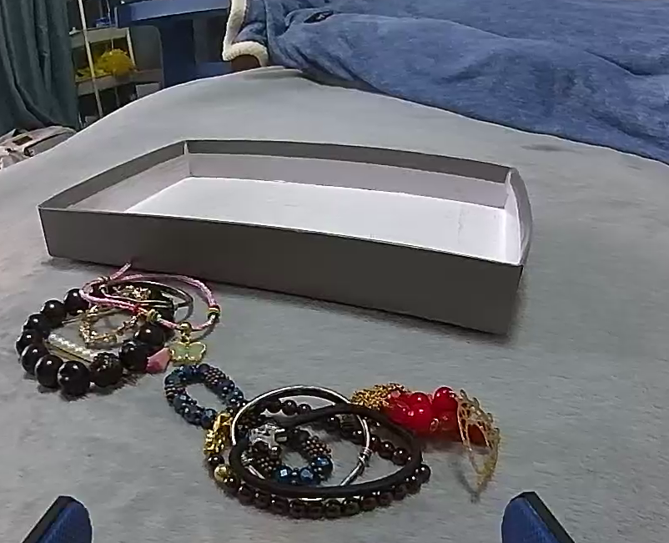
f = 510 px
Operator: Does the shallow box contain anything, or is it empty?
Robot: It is empty
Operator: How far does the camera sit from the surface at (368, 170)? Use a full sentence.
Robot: From the lens, the surface at (368, 170) is about 41.7cm away.
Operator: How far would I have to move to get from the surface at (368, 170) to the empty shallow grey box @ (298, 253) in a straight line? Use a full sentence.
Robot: The straight-line distance between the surface at (368, 170) and the empty shallow grey box @ (298, 253) is 18.8cm.
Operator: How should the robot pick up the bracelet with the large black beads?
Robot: Grip it gently and lift slowly, avoiding snagging the other pieces
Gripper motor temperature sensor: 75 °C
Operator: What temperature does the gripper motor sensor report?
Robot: 75 °C
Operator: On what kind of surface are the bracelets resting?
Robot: They are resting on a soft, light grey fabric surface that resembles a bedspread.
